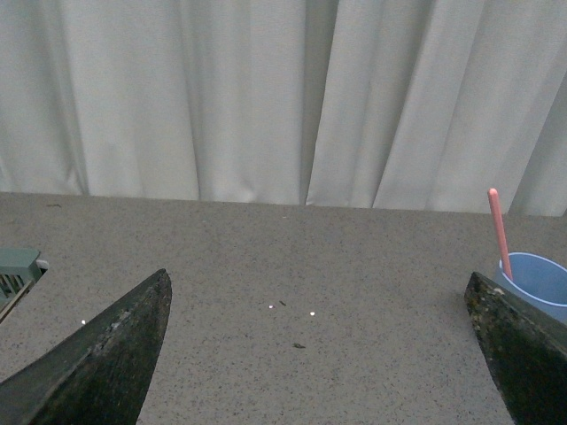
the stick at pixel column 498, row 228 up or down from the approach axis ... down
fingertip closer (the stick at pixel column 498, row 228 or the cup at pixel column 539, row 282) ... stick
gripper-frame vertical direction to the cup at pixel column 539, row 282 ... down
